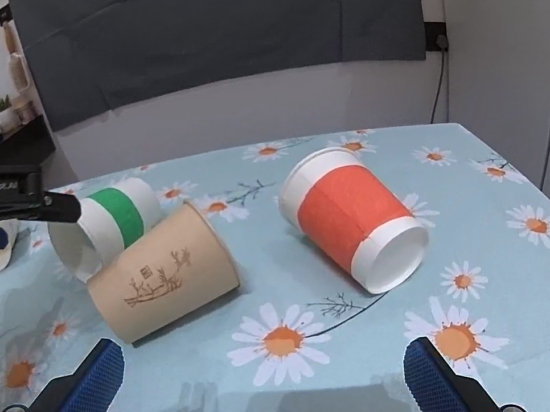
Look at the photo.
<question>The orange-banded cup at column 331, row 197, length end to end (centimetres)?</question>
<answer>10.9</answer>
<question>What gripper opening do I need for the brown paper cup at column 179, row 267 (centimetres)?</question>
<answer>5.5</answer>
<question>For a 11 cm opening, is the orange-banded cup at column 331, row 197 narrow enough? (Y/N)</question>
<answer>Y</answer>
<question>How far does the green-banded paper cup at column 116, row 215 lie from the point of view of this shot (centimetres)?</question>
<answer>27.0</answer>
